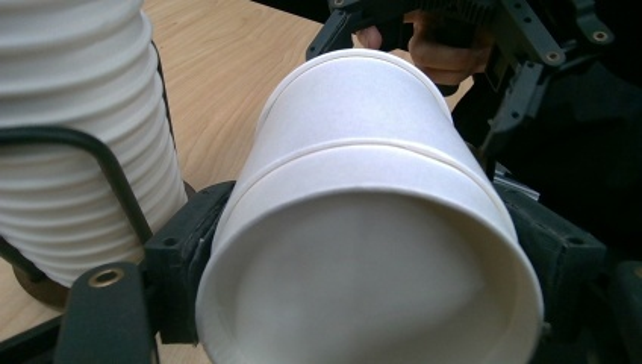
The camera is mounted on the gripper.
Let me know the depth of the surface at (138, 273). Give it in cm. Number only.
6.4
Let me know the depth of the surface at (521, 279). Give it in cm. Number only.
6.5
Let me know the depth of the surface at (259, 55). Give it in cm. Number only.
41.1
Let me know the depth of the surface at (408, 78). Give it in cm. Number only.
9.5
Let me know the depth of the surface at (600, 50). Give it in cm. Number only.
13.9
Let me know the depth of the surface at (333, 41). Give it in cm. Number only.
16.4
